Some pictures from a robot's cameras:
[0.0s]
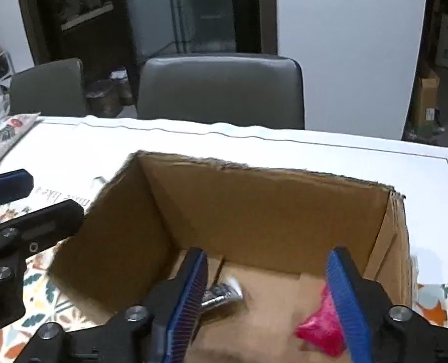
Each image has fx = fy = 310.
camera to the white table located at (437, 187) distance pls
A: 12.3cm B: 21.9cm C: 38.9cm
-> C
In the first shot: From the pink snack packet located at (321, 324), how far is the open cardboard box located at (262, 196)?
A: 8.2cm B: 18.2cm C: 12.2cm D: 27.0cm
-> C
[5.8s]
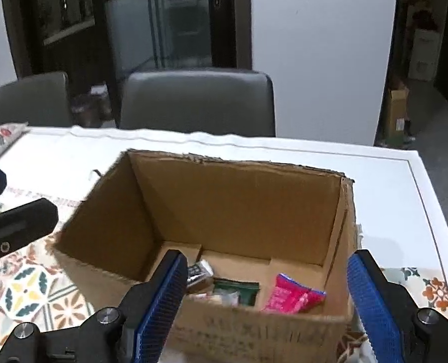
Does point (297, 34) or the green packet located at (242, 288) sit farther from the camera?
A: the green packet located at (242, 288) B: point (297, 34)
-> B
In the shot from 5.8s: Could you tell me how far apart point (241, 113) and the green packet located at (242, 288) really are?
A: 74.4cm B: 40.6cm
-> B
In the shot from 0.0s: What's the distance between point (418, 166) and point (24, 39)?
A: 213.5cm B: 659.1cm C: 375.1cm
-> A
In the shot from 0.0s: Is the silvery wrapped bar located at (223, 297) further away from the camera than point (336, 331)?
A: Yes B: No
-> A
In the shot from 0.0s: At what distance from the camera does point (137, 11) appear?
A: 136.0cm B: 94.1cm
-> A
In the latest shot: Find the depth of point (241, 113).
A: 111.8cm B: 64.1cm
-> B
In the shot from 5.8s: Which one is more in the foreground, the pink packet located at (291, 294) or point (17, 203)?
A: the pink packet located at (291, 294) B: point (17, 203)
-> A
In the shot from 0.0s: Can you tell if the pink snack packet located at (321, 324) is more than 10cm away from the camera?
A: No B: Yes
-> B
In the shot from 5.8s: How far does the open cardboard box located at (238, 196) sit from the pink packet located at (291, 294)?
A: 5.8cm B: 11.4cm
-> B
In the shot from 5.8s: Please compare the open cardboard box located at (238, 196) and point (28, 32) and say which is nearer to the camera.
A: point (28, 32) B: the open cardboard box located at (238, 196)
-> B
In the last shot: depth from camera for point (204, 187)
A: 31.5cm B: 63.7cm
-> A
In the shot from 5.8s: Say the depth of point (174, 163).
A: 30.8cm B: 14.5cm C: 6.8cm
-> A
